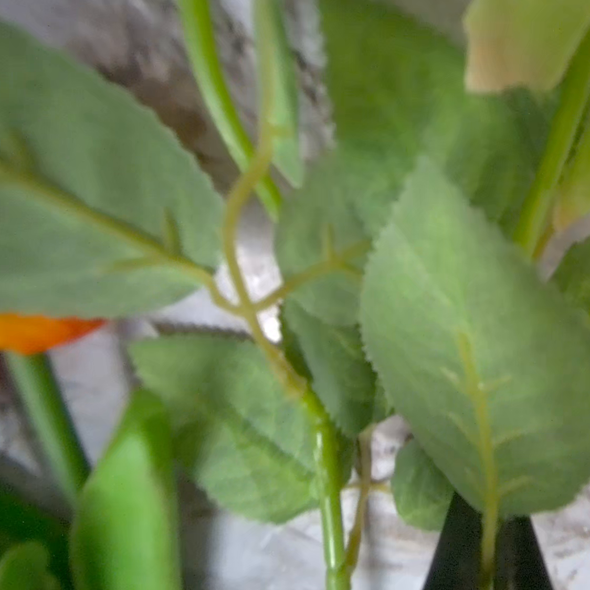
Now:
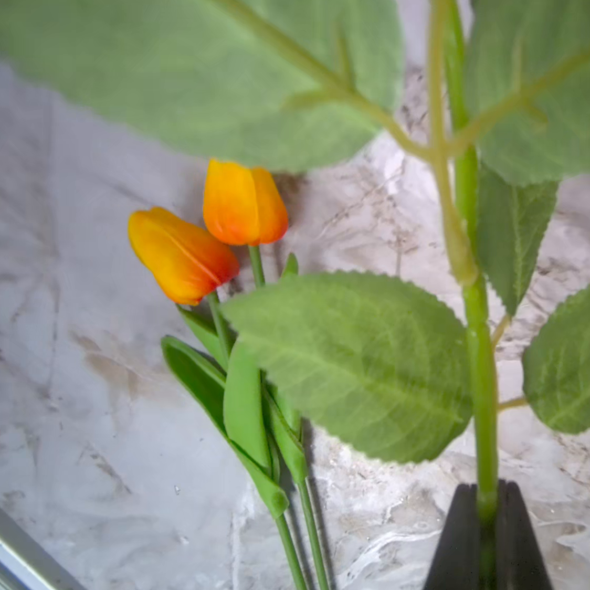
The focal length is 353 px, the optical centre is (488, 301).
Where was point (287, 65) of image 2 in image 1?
moved
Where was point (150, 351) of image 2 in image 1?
out of view
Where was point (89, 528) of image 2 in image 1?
out of view
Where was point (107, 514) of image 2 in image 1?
out of view
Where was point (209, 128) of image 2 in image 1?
moved
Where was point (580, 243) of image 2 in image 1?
out of view
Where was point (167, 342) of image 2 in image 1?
out of view
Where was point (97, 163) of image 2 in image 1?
out of view
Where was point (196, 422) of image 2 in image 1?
out of view
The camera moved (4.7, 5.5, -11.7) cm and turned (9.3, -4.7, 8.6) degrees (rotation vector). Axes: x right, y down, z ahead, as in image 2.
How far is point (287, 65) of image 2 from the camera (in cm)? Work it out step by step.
In image 1: it moved, so can't triangulate
Estimated depth: about 5.5 cm
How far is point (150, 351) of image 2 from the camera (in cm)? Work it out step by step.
In image 1: out of view, so can't triangulate
Estimated depth: about 19.9 cm
